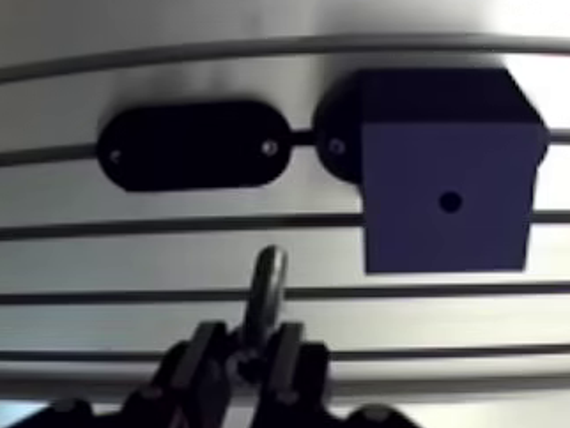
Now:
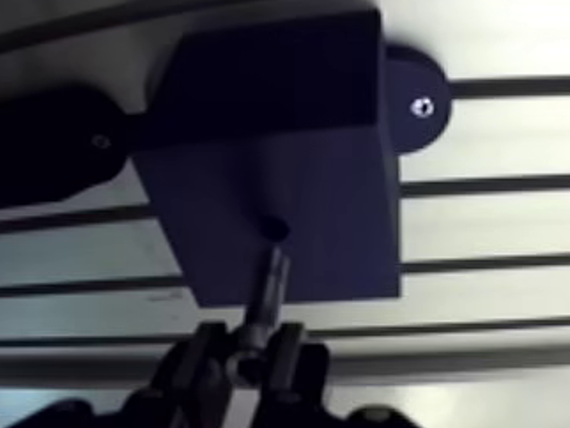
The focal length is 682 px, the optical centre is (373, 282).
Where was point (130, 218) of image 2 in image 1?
[260, 227]
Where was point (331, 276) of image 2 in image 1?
[478, 249]
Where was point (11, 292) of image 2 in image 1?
[111, 300]
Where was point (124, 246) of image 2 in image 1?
[246, 256]
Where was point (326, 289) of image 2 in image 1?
[471, 260]
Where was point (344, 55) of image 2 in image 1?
[495, 90]
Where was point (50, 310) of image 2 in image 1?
[147, 321]
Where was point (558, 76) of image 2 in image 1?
out of view
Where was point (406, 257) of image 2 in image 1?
[485, 279]
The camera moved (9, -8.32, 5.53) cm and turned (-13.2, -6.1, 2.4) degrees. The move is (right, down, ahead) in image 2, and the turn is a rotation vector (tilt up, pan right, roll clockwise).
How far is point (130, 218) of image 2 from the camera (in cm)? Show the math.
Same point in image 1: (260, 227)
Lens distortion: too large to triangulate
Depth ≈ 30.9 cm
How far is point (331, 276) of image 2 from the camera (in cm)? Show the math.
Same point in image 1: (478, 249)
Lens distortion: small
Corrected for the turn = (478, 249) rotated by (13.2, 6.1, -2.4) degrees = (555, 78)
Shift in x = 555 - 331 = 224 px
Pixels from centre = 555 - 373 = 182 px
Depth = (focal length × move right - pixels from centre × move ahead) / shift = (682 × 9 - 182 × 5.53) / 224 = (6138 - 1006.46) / 224 = 5131.54 / 224 = 22.9 cm
